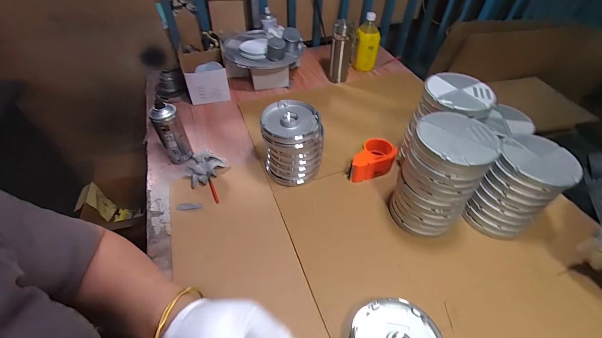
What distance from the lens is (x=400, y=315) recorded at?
1.517 feet

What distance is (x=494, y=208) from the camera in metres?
0.570

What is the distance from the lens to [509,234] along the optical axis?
58.4 cm

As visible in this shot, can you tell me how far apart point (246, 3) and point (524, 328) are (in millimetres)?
1139

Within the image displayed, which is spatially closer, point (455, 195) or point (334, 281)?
point (455, 195)

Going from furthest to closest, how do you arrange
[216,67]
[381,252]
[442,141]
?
[216,67] → [381,252] → [442,141]

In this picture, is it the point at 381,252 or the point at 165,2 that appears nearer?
the point at 381,252

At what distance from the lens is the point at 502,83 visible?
63.16 inches

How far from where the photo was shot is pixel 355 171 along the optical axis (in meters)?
0.685

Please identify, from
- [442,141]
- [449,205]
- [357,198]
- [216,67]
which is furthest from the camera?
[216,67]

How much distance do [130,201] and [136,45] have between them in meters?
0.612

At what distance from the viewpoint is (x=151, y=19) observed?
3.038 ft

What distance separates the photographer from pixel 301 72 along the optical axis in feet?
3.454

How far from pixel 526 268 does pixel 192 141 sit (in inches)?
33.37

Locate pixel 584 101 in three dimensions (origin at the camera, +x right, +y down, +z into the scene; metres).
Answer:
(1.609, -0.386, 1.587)

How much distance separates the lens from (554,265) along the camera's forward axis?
0.560 metres

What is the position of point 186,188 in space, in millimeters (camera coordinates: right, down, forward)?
(-282, 48, 687)

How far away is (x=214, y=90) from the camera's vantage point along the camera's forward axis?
0.894 metres

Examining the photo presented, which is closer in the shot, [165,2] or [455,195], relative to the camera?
[455,195]

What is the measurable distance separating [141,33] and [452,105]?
39.19 inches

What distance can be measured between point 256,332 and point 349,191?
512 mm

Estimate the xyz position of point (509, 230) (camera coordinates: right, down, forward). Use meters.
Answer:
(0.432, 0.129, 0.581)

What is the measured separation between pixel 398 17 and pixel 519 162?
991mm
